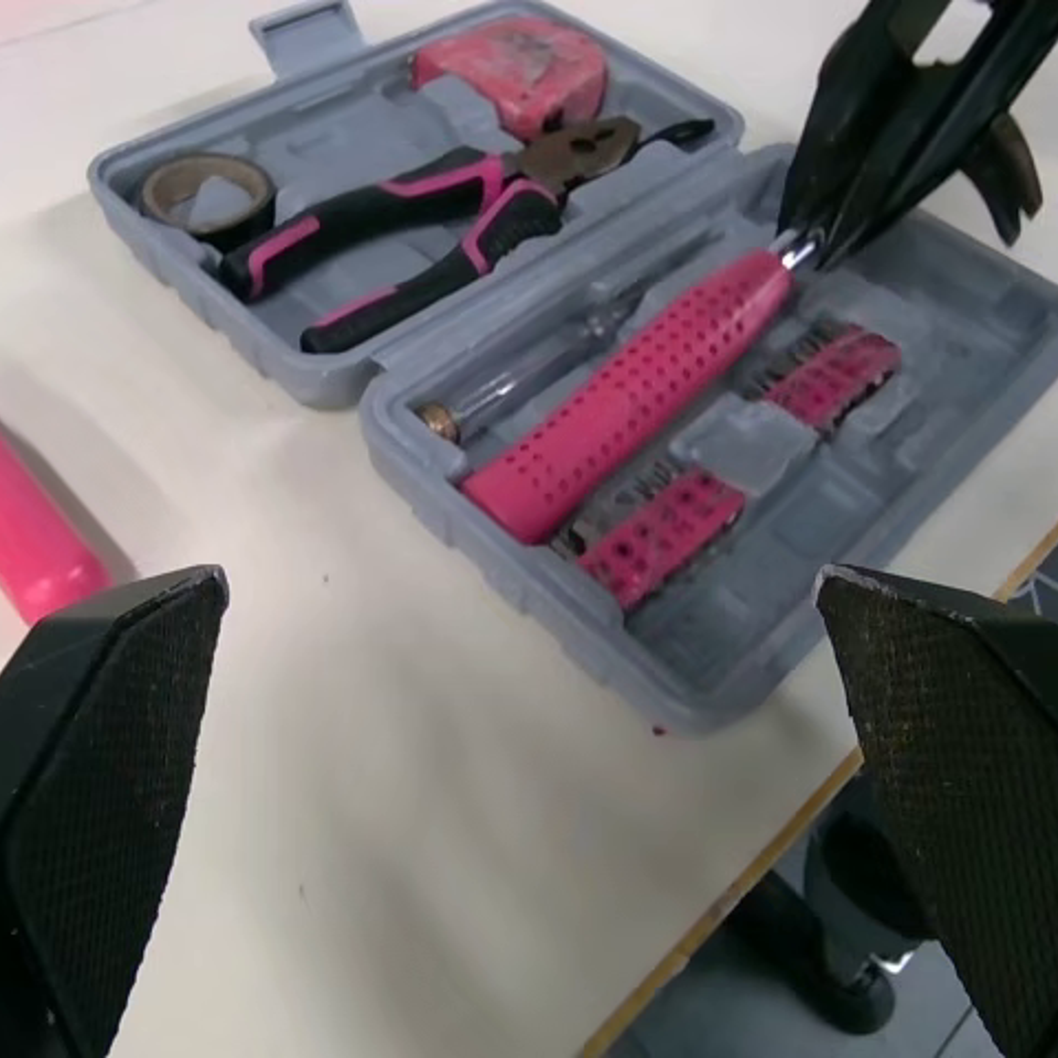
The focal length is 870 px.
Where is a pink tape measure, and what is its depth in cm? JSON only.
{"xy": [510, 54], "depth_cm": 31.7}
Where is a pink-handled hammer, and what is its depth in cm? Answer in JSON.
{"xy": [631, 397], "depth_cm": 22.5}
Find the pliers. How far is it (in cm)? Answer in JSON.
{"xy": [402, 221], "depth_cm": 27.5}
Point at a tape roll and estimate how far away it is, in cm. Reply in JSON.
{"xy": [197, 186], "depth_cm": 28.2}
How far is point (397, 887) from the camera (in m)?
0.171
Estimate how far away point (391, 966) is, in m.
0.163
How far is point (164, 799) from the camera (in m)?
0.082
